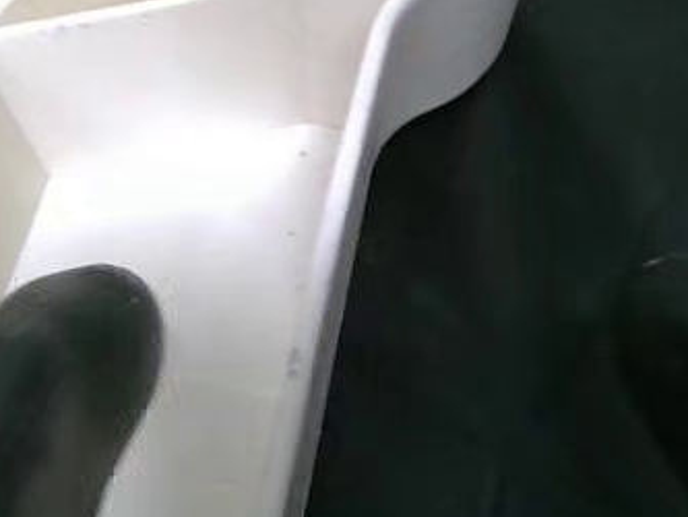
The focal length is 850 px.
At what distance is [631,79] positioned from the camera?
16.3 cm

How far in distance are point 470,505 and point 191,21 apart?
0.086 metres

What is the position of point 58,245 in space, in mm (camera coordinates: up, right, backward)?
(2, -52, -150)

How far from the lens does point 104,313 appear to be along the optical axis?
0.086 meters

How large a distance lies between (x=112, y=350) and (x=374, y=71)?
60mm

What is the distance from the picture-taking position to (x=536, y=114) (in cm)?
16.0

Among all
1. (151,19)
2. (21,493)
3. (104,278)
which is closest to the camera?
(21,493)

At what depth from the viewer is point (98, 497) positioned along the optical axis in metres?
0.082

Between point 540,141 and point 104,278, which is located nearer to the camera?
point 104,278

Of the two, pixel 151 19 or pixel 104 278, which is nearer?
pixel 104 278

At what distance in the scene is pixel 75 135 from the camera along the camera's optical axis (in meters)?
0.151

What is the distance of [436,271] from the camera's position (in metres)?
0.147

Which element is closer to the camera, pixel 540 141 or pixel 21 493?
pixel 21 493

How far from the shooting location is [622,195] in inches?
5.89

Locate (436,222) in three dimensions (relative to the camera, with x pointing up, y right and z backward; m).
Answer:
(0.007, 0.017, -0.152)

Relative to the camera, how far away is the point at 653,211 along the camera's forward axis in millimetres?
147

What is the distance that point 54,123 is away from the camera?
14.9 cm

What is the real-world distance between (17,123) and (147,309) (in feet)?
0.225

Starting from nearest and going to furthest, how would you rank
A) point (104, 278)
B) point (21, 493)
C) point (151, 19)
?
1. point (21, 493)
2. point (104, 278)
3. point (151, 19)

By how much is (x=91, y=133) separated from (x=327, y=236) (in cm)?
7.0

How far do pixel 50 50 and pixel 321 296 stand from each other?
76 mm

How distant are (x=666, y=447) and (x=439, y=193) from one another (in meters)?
0.074

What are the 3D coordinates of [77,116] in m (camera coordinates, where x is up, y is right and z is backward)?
(0.025, -0.048, -0.148)
